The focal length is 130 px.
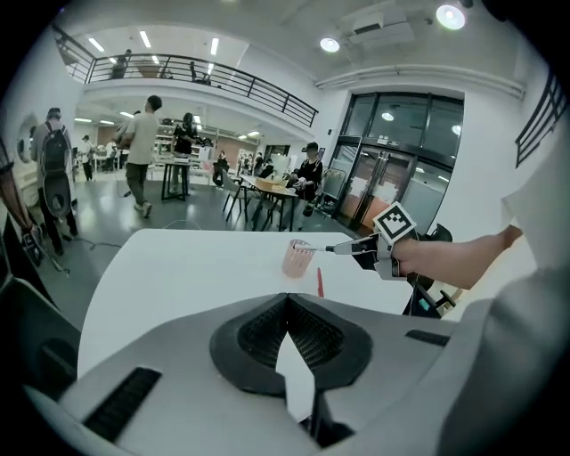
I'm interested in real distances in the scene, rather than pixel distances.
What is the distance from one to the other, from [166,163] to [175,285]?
2709mm

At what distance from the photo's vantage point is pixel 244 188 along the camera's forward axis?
1.985 meters

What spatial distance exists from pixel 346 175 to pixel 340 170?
0.821 feet

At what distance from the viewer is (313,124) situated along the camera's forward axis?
447.6 cm

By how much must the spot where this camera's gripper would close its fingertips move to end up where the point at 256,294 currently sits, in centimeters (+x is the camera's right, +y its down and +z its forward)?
(-8.2, 12.1, 21.6)

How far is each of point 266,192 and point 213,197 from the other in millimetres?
2009

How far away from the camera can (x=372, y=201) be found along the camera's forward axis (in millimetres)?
3262

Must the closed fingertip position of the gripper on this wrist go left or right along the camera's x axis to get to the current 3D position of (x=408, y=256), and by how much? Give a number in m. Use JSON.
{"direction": "right", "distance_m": 0.244}

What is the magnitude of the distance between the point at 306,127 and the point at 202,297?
5.690m

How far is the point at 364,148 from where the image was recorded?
3.320 metres

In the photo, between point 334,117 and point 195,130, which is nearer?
point 195,130

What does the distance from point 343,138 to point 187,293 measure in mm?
5226

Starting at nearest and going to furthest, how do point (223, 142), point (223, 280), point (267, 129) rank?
1. point (223, 280)
2. point (267, 129)
3. point (223, 142)

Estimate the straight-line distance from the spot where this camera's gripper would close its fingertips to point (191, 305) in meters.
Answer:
0.276

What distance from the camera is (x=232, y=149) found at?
530.3 cm

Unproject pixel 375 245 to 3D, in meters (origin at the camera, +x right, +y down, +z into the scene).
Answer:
(0.198, 0.039, 0.263)

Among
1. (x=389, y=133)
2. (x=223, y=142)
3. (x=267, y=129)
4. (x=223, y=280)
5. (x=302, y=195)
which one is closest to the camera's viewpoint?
(x=223, y=280)

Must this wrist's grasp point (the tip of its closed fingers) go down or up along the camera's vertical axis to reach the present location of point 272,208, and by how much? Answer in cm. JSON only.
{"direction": "up", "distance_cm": 32.8}

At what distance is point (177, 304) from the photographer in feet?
0.732

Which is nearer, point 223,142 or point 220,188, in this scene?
point 220,188

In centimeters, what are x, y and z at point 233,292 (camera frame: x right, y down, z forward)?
(-13.0, 16.4, 30.8)

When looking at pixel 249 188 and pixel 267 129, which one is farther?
pixel 267 129

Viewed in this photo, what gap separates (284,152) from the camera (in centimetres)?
562.3

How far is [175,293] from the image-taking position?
0.793 feet

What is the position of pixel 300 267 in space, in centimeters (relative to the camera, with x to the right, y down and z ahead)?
(4.7, 12.5, 40.7)

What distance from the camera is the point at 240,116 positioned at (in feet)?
11.589

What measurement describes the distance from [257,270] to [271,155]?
6418 millimetres
